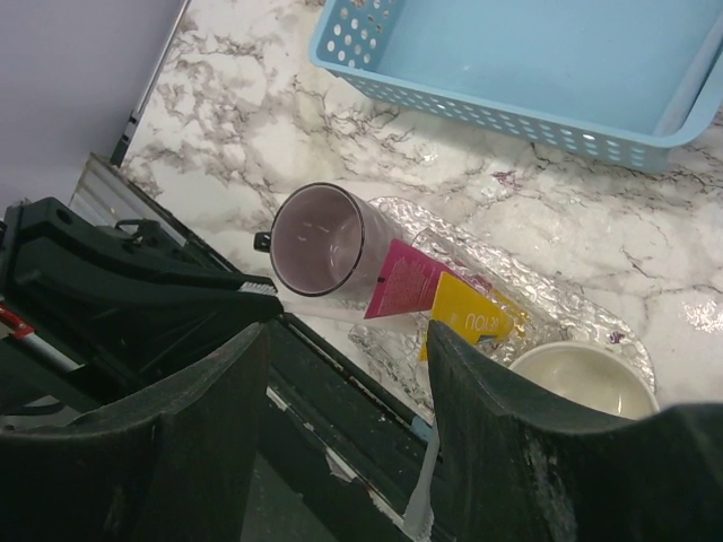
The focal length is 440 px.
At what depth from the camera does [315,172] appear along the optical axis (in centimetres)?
46.4

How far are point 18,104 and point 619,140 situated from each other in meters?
0.708

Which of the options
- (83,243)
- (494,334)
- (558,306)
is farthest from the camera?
(558,306)

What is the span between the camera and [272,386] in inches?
18.07

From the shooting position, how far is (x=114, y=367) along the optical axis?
20.2 cm

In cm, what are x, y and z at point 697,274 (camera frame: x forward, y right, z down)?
(29.3, 22.3, 0.0)

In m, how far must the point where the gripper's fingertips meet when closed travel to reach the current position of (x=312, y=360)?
0.303

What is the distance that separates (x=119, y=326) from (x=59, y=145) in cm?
59.2

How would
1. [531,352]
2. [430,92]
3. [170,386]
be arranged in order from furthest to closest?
[430,92] → [531,352] → [170,386]

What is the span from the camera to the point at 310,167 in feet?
1.534

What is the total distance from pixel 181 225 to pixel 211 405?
0.521m

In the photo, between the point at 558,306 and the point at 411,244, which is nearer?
the point at 558,306

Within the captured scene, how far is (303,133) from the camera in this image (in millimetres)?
477

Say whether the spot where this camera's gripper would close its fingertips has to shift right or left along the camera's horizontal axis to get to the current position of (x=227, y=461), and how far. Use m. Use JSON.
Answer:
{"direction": "left", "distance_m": 0.026}

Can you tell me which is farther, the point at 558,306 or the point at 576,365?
the point at 558,306

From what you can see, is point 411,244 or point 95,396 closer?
point 95,396

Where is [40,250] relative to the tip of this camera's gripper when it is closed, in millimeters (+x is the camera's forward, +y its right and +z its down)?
(24, -123, -29)

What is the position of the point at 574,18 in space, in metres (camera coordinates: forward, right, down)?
(0.349, 0.167, -0.204)

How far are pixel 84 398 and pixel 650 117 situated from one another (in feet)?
1.278

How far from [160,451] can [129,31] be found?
74.2 cm

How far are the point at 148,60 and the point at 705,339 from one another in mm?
766

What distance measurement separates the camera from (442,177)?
392mm

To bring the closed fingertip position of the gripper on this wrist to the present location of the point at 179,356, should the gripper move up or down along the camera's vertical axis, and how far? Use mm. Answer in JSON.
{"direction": "down", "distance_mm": 24}

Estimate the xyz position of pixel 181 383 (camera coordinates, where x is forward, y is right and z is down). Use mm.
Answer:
(93, -39, 23)

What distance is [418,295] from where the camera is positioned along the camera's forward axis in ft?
0.873

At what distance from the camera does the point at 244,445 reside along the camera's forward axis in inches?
4.53

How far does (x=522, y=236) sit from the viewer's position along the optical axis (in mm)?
353
